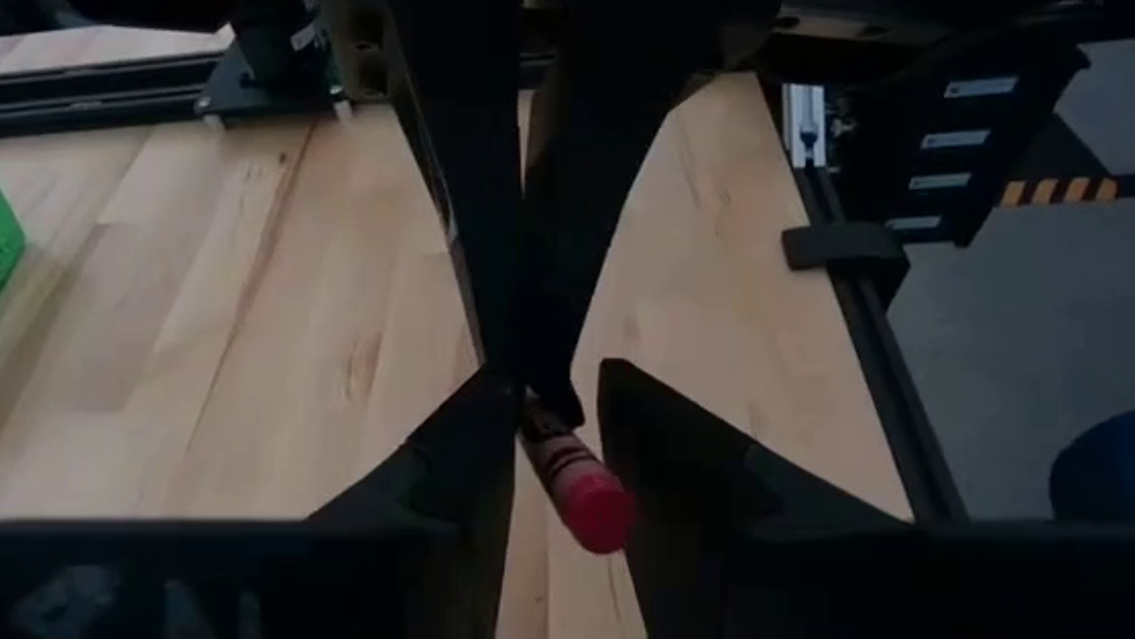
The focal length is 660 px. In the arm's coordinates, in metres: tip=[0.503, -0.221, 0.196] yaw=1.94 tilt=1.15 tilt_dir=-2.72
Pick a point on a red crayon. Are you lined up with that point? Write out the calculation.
Red crayon: at (592, 499)
Going straight down, the gripper lands at: (570, 398)
Offset right in the image ≈ 0.002 m
Offset up in the image ≈ -0.028 m
Image right, in the arm's axes = (cos(yaw), sin(yaw)) = (cos(1.94), sin(1.94)) = (-0.361, 0.933)
Image up, in the arm's axes = (-sin(yaw), cos(yaw)) = (-0.933, -0.361)
Move = offset right × image right + offset up × image up = 0.002 × (-0.361, 0.933) + (-0.028) × (-0.933, -0.361) = (0.025, 0.012) m
Goal = tip + move = (0.503, -0.221) + (0.025, 0.012) = (0.528, -0.209) m
Distance to move = √(0.025² + 0.012²) = 0.028 m
Lined up (within 0.02 m)? 0.028 ≥ 0.02, so no
